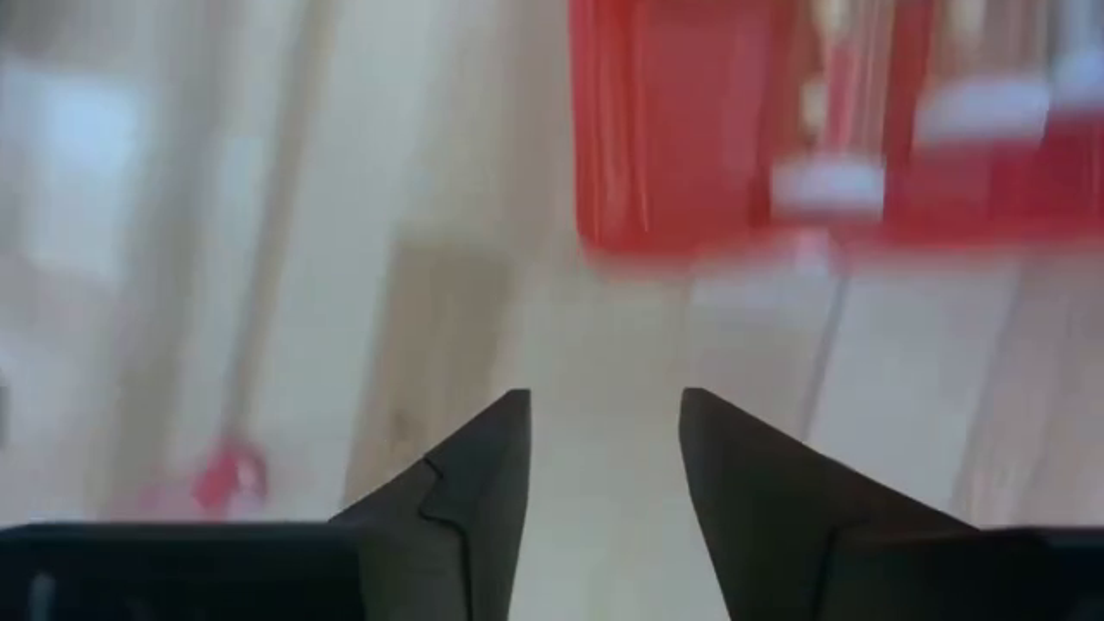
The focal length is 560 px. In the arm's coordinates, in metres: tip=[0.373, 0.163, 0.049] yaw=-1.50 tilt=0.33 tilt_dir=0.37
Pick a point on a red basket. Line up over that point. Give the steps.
Red basket: pixel (677, 59)
Spot straight below the gripper: (609, 366)
Error right in the image ≈ 0.018 m
Error up in the image ≈ 0.090 m
Image right, in the arm's axes = (cos(yaw), sin(yaw)) = (cos(-1.50), sin(-1.50)) = (0.071, -0.997)
Image up, in the arm's axes = (-sin(yaw), cos(yaw)) = (0.997, 0.071)
Move = error right · image right + error up · image up = 0.018 · (0.071, -0.997) + 0.090 · (0.997, 0.071) = (0.091, -0.012) m
Target = tip + move = (0.373, 0.163) + (0.091, -0.012) = (0.464, 0.151) m
Distance to move = √(0.091² + (-0.012)²) = 0.092 m
Lined up before moving (within 0.02 m)? 0.092 ≥ 0.02, so no
